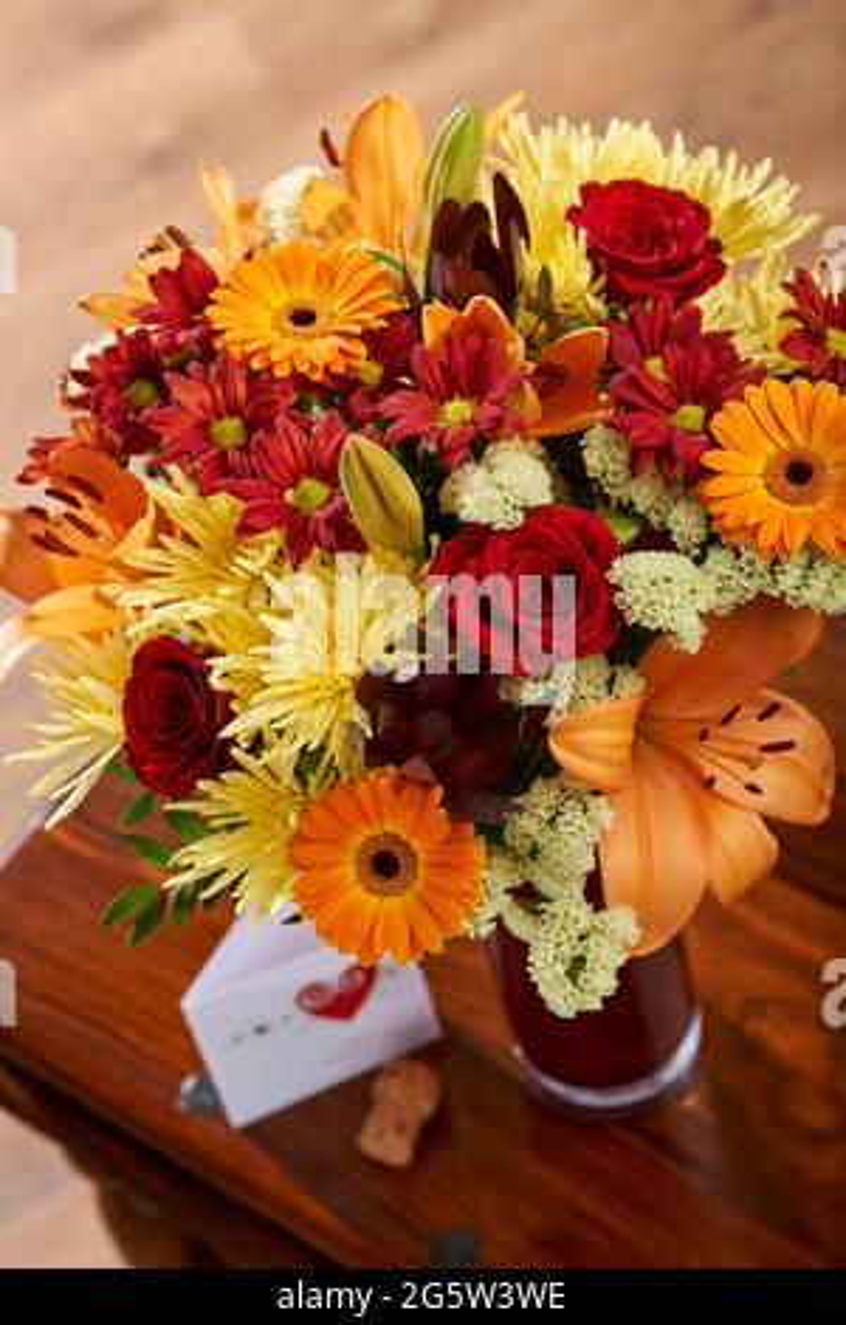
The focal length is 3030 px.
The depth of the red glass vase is 120.4 cm.
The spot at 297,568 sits 98.3 cm from the camera.
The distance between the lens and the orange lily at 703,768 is 103.6 cm.
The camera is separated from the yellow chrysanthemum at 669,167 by 107.2 cm.
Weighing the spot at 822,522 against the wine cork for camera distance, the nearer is the spot at 822,522.
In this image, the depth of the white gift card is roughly 123.7 cm.
